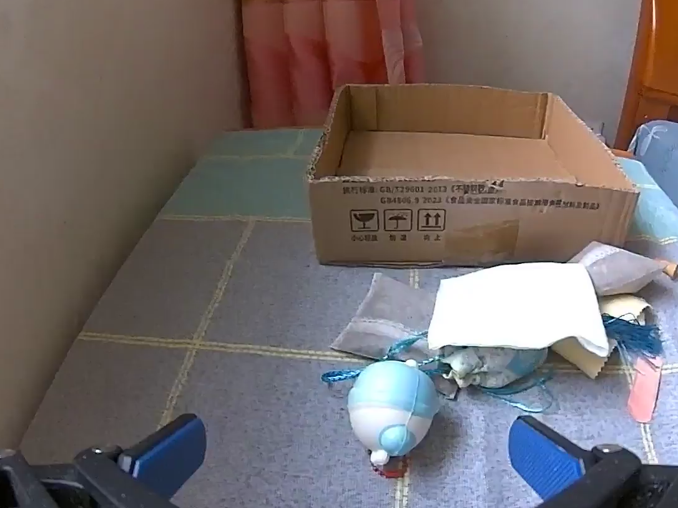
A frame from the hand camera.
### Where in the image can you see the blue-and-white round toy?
(392,411)

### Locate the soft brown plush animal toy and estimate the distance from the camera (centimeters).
This photo doesn't show any soft brown plush animal toy.

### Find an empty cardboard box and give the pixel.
(464,227)

